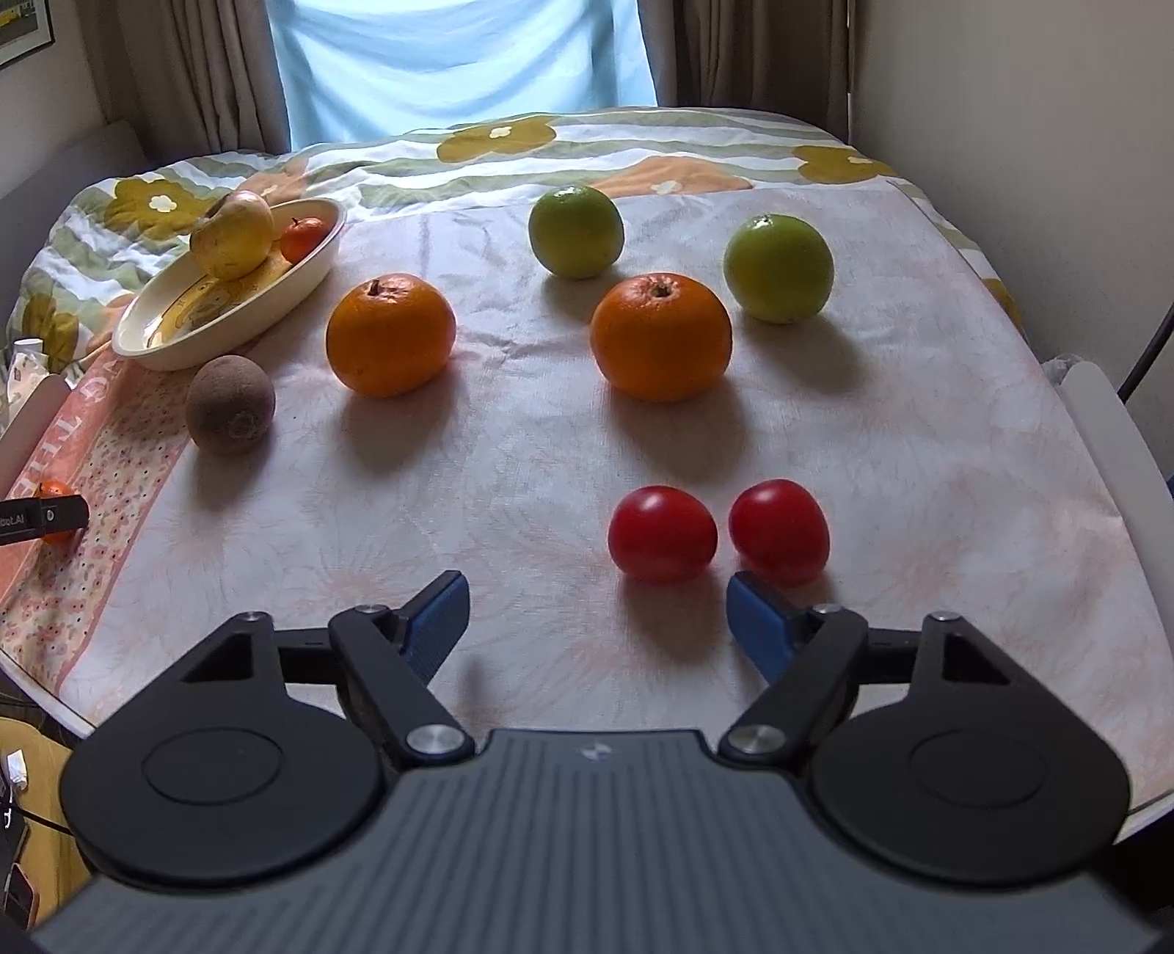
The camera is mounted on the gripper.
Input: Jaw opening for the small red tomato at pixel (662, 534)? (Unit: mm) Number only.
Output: 34
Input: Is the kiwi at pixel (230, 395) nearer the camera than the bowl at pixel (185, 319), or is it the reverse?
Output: kiwi
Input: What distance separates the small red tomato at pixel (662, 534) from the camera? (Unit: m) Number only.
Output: 0.161
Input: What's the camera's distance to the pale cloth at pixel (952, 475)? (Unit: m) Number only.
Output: 0.187
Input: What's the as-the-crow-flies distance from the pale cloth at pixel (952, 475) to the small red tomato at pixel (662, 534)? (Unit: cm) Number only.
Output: 12.8
